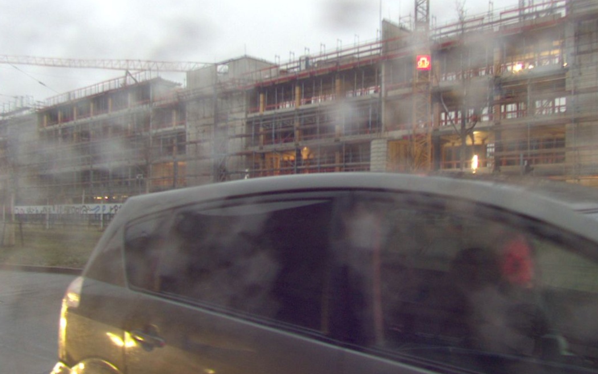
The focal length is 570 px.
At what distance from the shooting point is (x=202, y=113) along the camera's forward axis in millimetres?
71141

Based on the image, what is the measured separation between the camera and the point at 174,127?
74.9 m

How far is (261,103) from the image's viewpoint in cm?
6438

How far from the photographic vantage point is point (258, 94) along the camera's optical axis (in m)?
66.6

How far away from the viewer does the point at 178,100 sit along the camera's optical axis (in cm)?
7191

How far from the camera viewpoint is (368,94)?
57.6 m

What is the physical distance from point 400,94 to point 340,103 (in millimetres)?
6851

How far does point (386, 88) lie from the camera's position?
2112 inches

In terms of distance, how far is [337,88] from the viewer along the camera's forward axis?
57299 mm

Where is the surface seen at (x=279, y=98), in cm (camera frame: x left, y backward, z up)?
(238, -6943, 1053)

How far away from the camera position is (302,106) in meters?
60.4

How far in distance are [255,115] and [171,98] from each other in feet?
55.0

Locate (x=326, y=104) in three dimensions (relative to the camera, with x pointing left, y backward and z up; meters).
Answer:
(-2.84, -58.12, 8.18)

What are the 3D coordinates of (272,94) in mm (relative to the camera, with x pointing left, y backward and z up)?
(3103, -66590, 10474)
